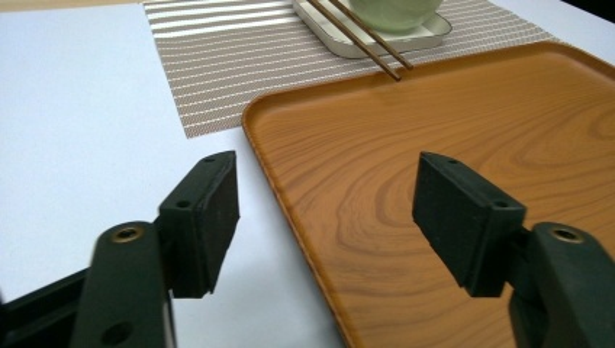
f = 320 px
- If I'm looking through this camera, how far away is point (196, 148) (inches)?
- 8.3 inches
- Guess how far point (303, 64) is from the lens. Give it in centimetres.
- 29.2 centimetres
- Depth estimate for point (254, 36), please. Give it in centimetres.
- 31.5 centimetres
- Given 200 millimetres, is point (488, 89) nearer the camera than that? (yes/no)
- No
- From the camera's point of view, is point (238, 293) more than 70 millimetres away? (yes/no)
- Yes
